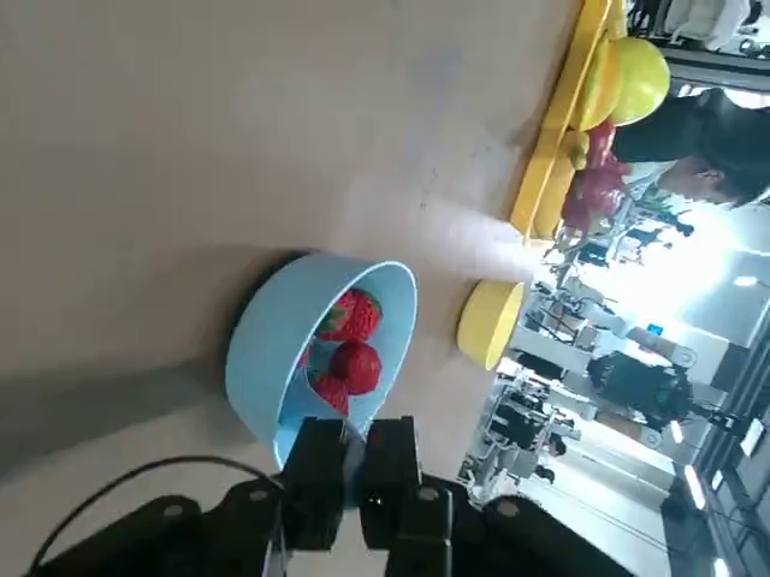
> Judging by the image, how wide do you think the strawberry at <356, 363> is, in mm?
Somewhere near 29 millimetres.
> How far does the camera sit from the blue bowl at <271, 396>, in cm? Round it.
The blue bowl at <271, 396> sits about 19 centimetres away.
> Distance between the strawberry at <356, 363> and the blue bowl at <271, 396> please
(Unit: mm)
Close to 65 millimetres.
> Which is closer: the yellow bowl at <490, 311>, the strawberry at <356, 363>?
The strawberry is the nearer one.
